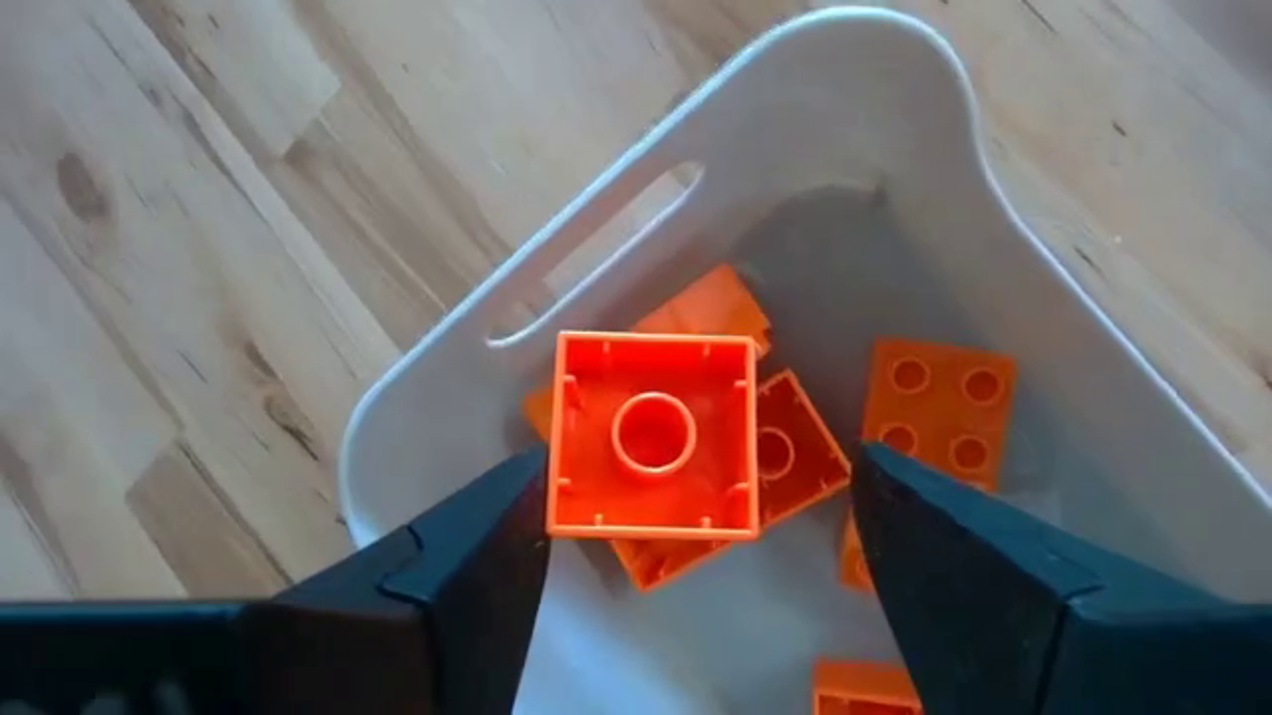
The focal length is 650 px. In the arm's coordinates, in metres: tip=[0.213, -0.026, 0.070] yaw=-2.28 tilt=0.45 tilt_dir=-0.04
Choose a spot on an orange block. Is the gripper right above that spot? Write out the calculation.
Orange block: at (650, 463)
Where the gripper would land: (712, 470)
Gap right in the picture ~ -0.009 m
Gap up in the picture ~ 0.001 m
Picture right, in the arm's axes = (cos(yaw), sin(yaw)) = (cos(-2.28), sin(-2.28)) = (-0.651, -0.759)
Picture up, in the arm's axes = (-sin(yaw), cos(yaw)) = (0.759, -0.651)
Move = gap right * picture right + gap up * picture up = -0.009 * (-0.651, -0.759) + 0.001 * (0.759, -0.651) = (0.007, 0.006) m
New position = tip + move = (0.213, -0.026) + (0.007, 0.006) = (0.220, -0.020) m
Distance to move = sqrt(0.007**2 + 0.006**2) = 0.009 m
Lined up (within 0.02 m)? 0.009 < 0.02, so yes
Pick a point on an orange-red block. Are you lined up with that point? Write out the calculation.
Orange-red block: at (801, 463)
Where the gripper would land: (712, 470)
Gap right in the picture ~ 0.011 m
Gap up in the picture ~ -0.008 m
Picture right, in the arm's axes = (cos(yaw), sin(yaw)) = (cos(-2.28), sin(-2.28)) = (-0.651, -0.759)
Picture up, in the arm's axes = (-sin(yaw), cos(yaw)) = (0.759, -0.651)
Move = gap right * picture right + gap up * picture up = 0.011 * (-0.651, -0.759) + (-0.008) * (0.759, -0.651) = (-0.013, -0.003) m
New position = tip + move = (0.213, -0.026) + (-0.013, -0.003) = (0.200, -0.029) m
Distance to move = sqrt((-0.013)**2 + (-0.003)**2) = 0.013 m
Lined up (within 0.02 m)? 0.013 < 0.02, so yes
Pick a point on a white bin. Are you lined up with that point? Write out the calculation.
White bin: at (845, 201)
Where the gripper would land: (712, 470)
Gap right in the picture ~ 0.021 m
Gap up in the picture ~ 0.062 m
Picture right, in the arm's axes = (cos(yaw), sin(yaw)) = (cos(-2.28), sin(-2.28)) = (-0.651, -0.759)
Picture up, in the arm's axes = (-sin(yaw), cos(yaw)) = (0.759, -0.651)
Move = gap right * picture right + gap up * picture up = 0.021 * (-0.651, -0.759) + 0.062 * (0.759, -0.651) = (0.033, -0.056) m
New position = tip + move = (0.213, -0.026) + (0.033, -0.056) = (0.246, -0.082) m
Distance to move = sqrt(0.033**2 + (-0.056)**2) = 0.065 m
Lined up (within 0.02 m)? 0.065 >= 0.02, so no
